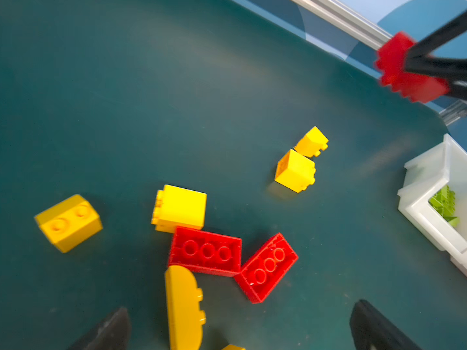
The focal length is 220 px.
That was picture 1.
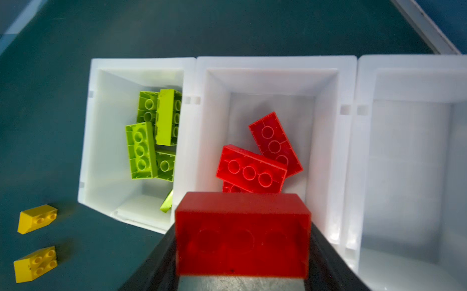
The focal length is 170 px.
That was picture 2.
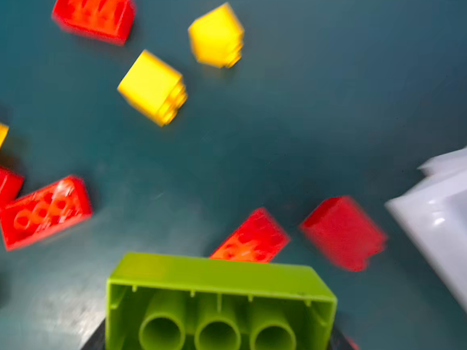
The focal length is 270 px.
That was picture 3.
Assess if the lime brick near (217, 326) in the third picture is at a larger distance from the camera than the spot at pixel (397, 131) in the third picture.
no
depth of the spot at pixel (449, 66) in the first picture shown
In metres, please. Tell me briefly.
Around 0.131 meters.
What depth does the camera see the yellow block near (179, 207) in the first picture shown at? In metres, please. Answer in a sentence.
That's 0.190 meters.
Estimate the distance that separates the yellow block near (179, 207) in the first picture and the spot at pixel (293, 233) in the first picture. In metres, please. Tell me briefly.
About 0.145 meters, straight-line.
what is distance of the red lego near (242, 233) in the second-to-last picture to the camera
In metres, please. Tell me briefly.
About 0.077 meters.
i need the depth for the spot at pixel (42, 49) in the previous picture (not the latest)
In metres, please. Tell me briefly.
0.301 meters.
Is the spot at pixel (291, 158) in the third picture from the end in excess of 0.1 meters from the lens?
yes
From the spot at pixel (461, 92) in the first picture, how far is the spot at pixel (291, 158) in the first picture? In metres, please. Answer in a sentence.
My estimate is 0.150 meters.
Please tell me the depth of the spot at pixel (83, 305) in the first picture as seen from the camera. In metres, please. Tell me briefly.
Maybe 0.159 meters.
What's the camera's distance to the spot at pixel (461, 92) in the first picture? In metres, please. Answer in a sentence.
It's roughly 0.169 meters from the lens.
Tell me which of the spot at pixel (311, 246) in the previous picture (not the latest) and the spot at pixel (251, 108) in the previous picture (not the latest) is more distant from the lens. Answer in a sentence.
I think the spot at pixel (251, 108) in the previous picture (not the latest).
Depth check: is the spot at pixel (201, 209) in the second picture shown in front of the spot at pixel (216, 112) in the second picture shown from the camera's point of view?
yes
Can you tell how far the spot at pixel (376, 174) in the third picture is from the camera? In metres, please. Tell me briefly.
Looks like 0.245 meters.
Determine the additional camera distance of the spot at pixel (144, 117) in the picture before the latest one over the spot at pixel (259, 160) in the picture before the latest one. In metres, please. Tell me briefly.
0.063 meters more distance.
